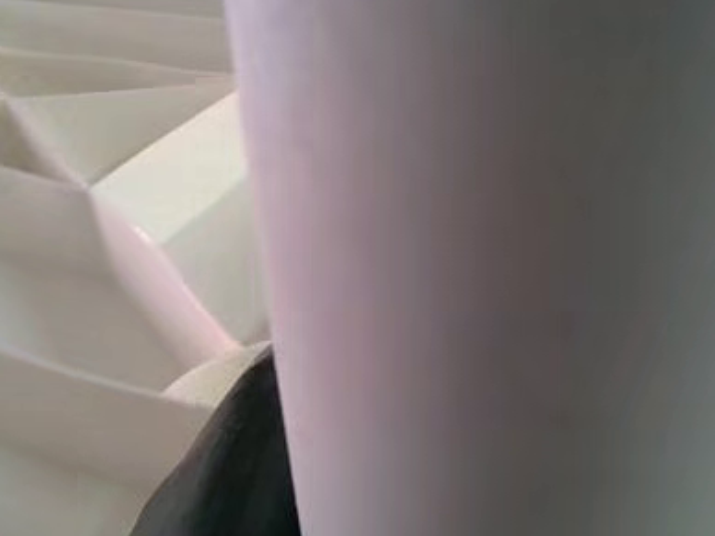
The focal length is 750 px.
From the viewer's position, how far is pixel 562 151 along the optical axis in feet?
0.142

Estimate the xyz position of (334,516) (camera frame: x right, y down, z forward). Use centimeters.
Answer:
(-0.2, 1.9, 5.6)

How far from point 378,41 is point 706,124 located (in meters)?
0.020

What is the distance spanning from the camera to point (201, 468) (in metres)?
0.062

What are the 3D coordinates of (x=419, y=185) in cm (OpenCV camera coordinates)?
(0.4, -0.5, 4.7)

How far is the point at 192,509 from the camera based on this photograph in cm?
5.9

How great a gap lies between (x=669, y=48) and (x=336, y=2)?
0.021m

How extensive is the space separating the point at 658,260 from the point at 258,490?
0.035 meters

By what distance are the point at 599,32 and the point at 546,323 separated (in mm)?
18

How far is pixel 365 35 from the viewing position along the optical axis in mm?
47

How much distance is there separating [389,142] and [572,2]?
0.014m

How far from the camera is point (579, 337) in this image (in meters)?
0.048

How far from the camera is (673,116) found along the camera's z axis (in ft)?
0.136

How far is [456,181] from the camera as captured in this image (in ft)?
0.151

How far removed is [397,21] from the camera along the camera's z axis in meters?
0.045

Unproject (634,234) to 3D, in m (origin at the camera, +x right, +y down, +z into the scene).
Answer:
(0.017, -0.002, 0.044)

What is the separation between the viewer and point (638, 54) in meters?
0.040
